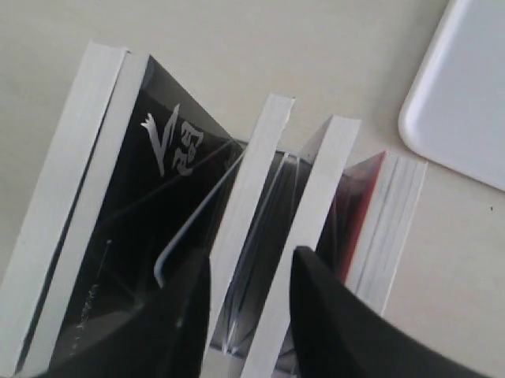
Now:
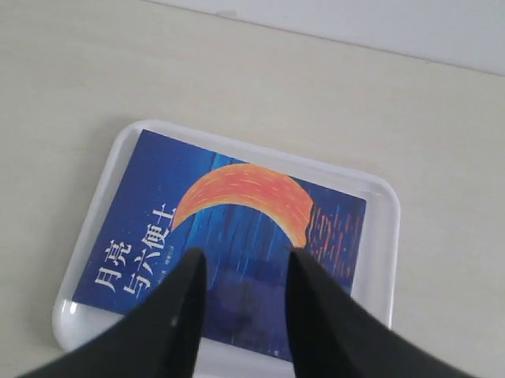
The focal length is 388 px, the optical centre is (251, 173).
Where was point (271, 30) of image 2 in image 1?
out of view
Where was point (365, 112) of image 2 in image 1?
out of view
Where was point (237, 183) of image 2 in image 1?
out of view
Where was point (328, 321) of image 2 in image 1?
on the gripper
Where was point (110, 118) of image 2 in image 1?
out of view
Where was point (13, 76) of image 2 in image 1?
out of view
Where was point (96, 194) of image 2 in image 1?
[443, 23]
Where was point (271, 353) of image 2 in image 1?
out of view
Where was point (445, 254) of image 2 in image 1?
out of view
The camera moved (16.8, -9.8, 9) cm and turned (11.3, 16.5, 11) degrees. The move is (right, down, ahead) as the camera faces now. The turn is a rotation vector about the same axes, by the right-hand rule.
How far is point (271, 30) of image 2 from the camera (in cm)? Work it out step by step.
Same point in image 1: out of view, so can't triangulate
Depth by eye: about 40.4 cm
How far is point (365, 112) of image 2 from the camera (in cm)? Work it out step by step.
Same point in image 1: out of view, so can't triangulate
Depth by eye: about 39.1 cm
